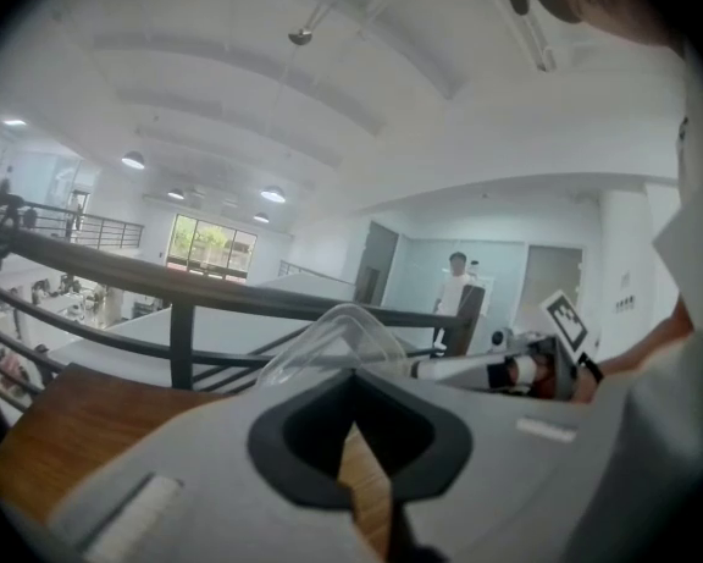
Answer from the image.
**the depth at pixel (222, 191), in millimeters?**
~4889 millimeters.

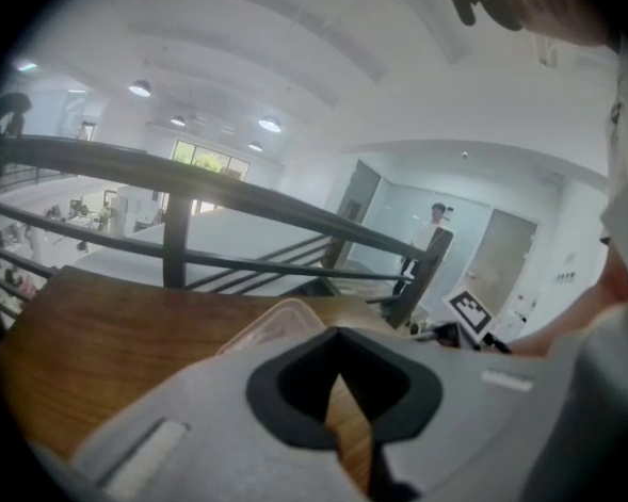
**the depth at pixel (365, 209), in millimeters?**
~4151 millimeters.

